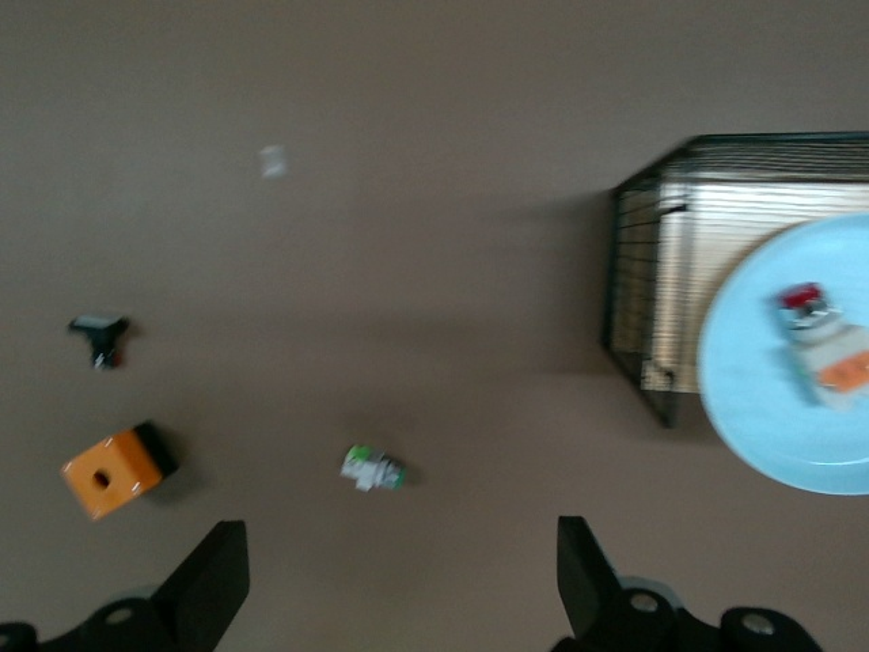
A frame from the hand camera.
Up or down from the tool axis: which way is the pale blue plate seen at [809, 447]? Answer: Down.
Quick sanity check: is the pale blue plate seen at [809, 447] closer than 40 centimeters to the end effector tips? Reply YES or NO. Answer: YES.
